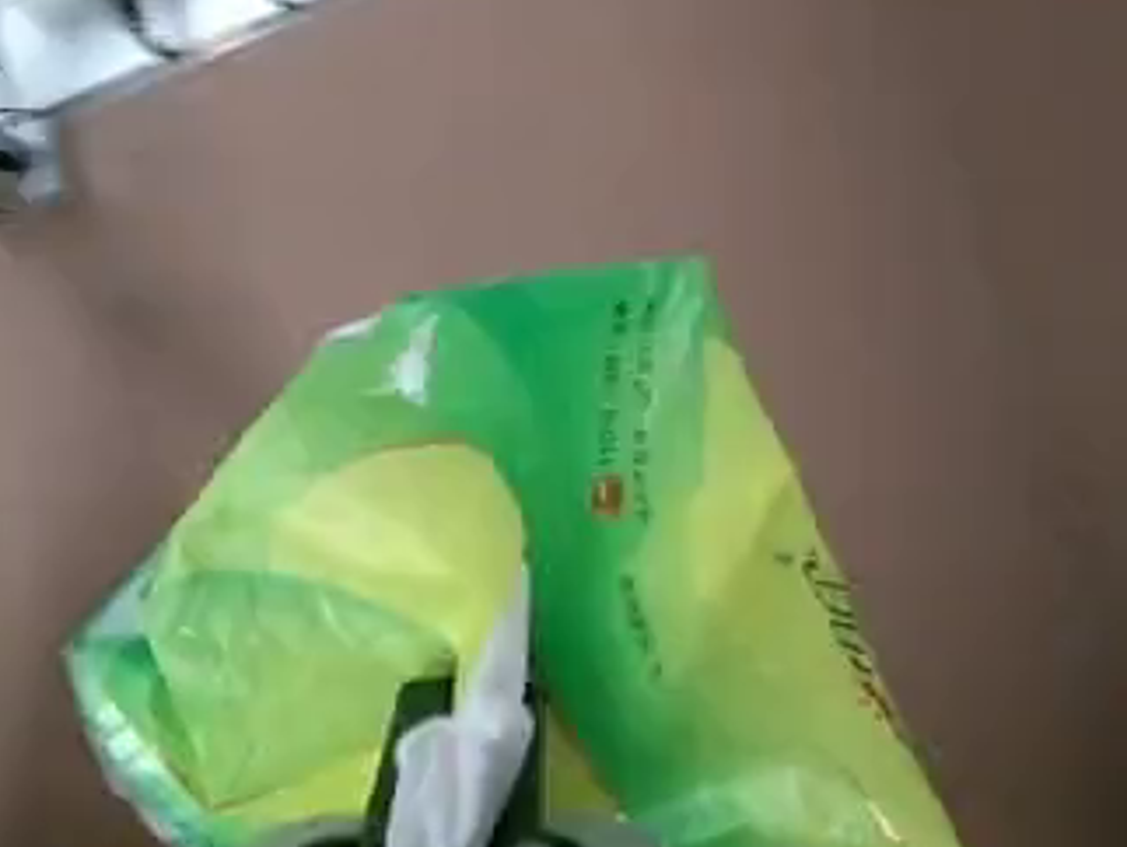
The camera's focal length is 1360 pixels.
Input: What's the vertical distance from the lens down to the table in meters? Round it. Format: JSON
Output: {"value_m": 0.57}
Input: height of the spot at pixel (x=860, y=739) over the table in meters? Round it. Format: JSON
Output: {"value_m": 0.42}
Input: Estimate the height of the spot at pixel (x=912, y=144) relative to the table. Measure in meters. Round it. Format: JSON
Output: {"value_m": 0.00}
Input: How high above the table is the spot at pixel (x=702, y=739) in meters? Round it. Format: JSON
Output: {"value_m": 0.43}
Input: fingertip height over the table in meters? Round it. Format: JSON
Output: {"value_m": 0.43}
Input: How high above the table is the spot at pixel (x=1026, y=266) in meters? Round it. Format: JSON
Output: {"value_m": 0.00}
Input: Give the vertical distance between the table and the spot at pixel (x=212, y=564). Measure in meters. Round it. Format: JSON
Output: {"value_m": 0.44}
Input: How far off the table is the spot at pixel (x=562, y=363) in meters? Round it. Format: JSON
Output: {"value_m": 0.42}
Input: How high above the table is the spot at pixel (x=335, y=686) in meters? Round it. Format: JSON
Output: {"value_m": 0.44}
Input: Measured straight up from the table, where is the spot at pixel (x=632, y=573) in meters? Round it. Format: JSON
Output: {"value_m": 0.42}
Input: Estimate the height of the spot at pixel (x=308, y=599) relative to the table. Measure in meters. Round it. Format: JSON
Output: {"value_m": 0.44}
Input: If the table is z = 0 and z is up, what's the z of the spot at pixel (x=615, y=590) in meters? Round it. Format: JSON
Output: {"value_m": 0.42}
